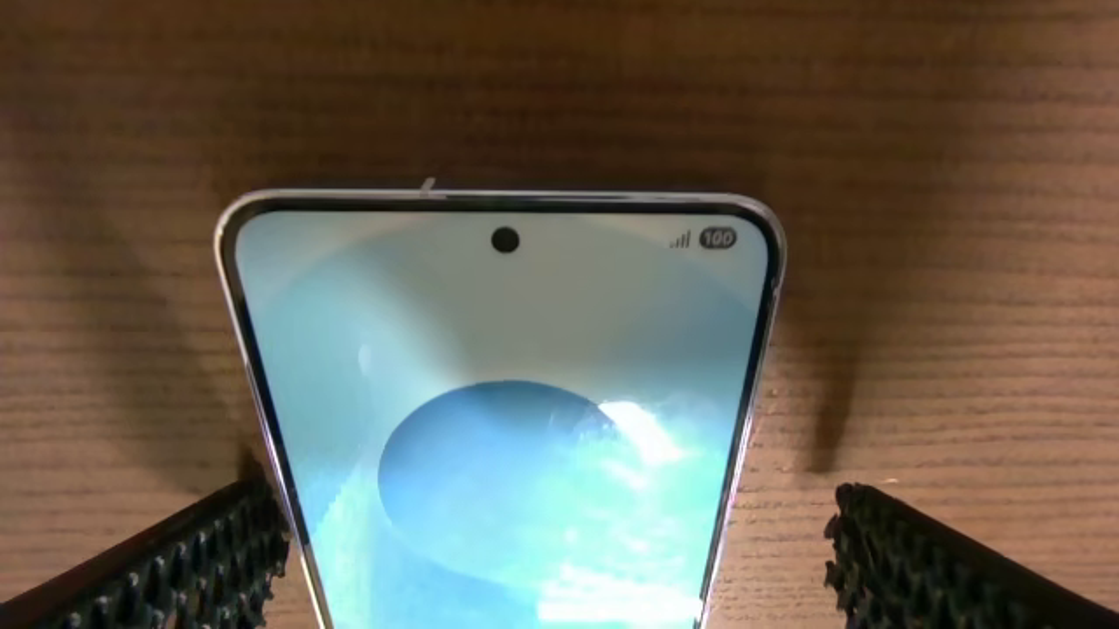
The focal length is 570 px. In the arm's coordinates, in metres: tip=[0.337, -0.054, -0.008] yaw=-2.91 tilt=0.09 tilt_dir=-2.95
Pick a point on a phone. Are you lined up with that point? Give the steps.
Phone: pixel (504, 420)
Spot straight below the gripper: (558, 516)
Error right in the image ≈ -0.008 m
Error up in the image ≈ 0.023 m
Image right, in the arm's axes = (cos(yaw), sin(yaw)) = (cos(-2.91), sin(-2.91)) = (-0.973, -0.230)
Image up, in the arm's axes = (-sin(yaw), cos(yaw)) = (0.230, -0.973)
Move = error right · image right + error up · image up = -0.008 · (-0.973, -0.230) + 0.023 · (0.230, -0.973) = (0.013, -0.021) m
New position = tip + move = (0.337, -0.054) + (0.013, -0.021) = (0.350, -0.075) m
Distance to move = √(0.013² + (-0.021)²) = 0.025 m
Lined up (within 0.02 m)? 0.025 ≥ 0.02, so no
